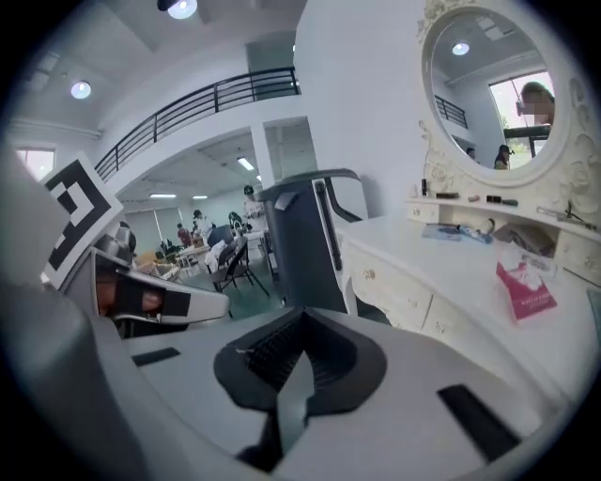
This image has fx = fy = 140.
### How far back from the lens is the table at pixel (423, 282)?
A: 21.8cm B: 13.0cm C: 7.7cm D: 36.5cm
A

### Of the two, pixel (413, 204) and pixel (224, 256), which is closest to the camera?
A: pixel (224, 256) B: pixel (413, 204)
B

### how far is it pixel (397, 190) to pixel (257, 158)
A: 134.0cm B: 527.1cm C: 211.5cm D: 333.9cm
C

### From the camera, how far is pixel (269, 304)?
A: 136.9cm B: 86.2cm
A

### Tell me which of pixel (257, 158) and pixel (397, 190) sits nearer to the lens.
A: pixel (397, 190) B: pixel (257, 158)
A

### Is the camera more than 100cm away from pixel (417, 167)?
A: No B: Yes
A

